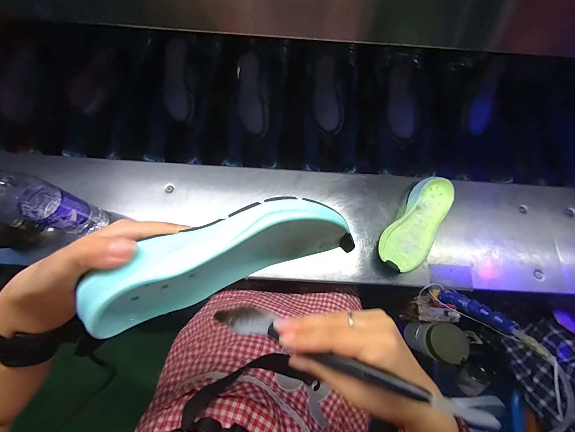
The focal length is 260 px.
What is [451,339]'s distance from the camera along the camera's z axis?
51.8 centimetres

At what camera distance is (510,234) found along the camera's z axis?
0.570 m

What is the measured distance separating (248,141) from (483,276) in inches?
23.41

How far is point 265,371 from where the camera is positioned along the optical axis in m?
0.392

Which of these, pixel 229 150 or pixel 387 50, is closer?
pixel 229 150

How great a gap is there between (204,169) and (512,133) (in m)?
0.834

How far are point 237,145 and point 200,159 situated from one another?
9.7 cm

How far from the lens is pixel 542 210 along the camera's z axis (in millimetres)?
587

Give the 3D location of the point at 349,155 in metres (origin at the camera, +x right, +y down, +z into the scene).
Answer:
(0.156, -0.152, 0.658)

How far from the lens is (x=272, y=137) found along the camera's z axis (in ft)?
2.185

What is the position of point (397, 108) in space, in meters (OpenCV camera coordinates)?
(0.281, -0.274, 0.671)

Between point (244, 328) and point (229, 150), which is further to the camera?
point (229, 150)

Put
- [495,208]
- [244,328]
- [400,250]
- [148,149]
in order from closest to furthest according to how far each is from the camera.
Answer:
[244,328] < [400,250] < [495,208] < [148,149]

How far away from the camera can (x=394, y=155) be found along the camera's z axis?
27.87 inches

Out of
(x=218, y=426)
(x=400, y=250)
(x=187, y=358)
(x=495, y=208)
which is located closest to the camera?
(x=218, y=426)

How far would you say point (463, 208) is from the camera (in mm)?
566

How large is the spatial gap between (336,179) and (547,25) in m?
0.639

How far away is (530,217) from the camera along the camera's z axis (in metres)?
0.582

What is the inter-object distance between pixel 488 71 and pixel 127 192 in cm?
92.4

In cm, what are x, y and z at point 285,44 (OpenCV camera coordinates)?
(-0.5, -47.5, 72.8)

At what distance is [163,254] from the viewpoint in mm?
183

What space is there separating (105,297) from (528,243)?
0.750m

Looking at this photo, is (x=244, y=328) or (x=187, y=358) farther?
(x=187, y=358)
